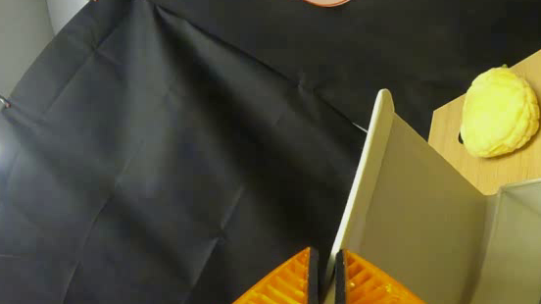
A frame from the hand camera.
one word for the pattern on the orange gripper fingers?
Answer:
ribbed
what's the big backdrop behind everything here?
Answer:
creased black cloth or sheeting
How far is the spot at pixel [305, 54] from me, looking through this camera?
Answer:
99.5 cm
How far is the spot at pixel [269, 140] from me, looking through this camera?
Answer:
105.9 cm
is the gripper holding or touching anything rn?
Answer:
The orange fingers look to be at the edge of a whitish panel, but I can't tell if they're gripping it.
